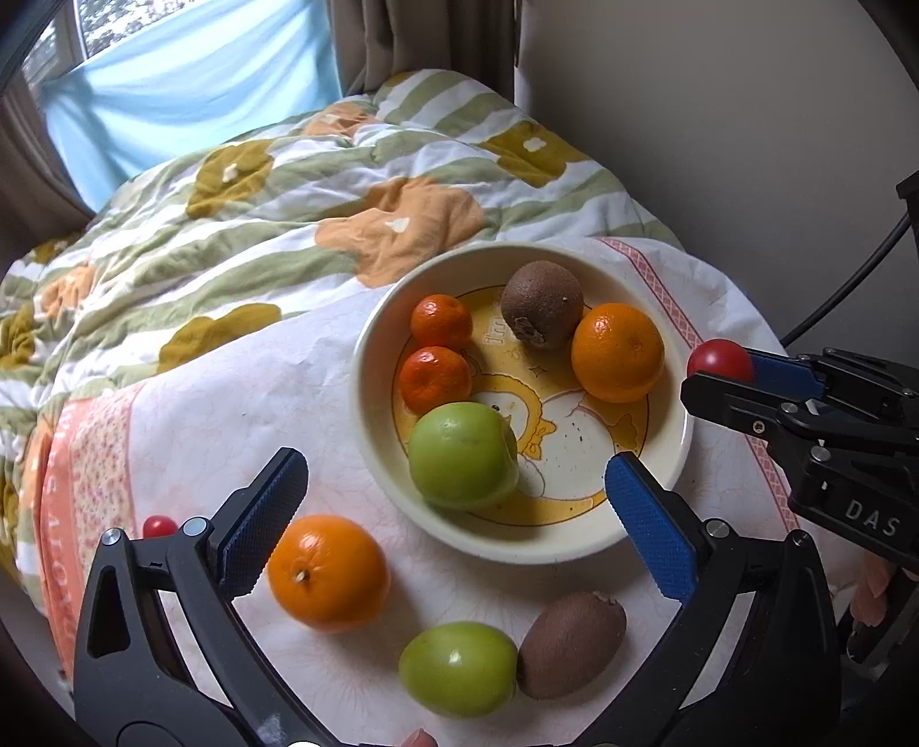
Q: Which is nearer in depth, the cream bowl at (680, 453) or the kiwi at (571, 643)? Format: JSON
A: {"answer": "kiwi"}
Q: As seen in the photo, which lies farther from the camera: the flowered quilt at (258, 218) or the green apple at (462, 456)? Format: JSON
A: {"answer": "flowered quilt"}
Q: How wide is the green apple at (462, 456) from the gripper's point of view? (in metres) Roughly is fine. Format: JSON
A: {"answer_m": 0.05}
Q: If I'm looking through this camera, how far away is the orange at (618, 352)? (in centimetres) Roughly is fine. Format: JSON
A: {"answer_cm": 17}
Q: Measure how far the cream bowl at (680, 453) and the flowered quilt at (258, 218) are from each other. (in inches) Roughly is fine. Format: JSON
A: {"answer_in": 29}
